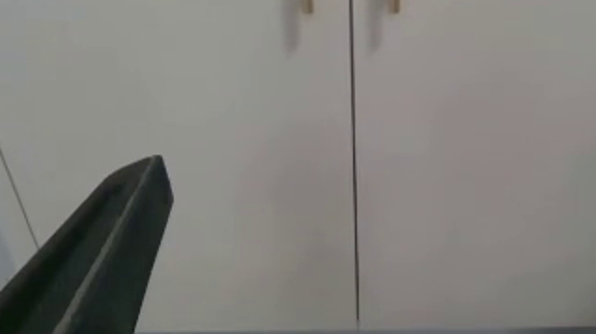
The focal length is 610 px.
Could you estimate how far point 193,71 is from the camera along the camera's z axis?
0.644 m

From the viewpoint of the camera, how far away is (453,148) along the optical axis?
0.673 metres

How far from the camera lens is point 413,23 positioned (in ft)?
1.963

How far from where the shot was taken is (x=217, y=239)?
2.518 ft

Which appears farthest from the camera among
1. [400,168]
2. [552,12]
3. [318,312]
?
[318,312]

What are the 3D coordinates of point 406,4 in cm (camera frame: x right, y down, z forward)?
(10.5, -15.5, 58.9)

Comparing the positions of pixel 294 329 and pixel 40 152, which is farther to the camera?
pixel 294 329

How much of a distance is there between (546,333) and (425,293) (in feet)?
0.826

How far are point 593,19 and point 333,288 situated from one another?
0.449 metres

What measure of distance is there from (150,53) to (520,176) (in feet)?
1.391

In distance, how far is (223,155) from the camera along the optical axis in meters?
0.698

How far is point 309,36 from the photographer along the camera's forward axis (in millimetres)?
614

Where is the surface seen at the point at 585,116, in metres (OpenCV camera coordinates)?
(0.311, -0.055, 0.639)

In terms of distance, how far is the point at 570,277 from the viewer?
2.510 feet

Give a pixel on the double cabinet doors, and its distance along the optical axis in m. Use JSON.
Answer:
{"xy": [355, 79], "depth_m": 0.636}

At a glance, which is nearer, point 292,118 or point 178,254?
point 292,118

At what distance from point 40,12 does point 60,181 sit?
0.661 feet

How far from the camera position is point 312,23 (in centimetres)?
60.7
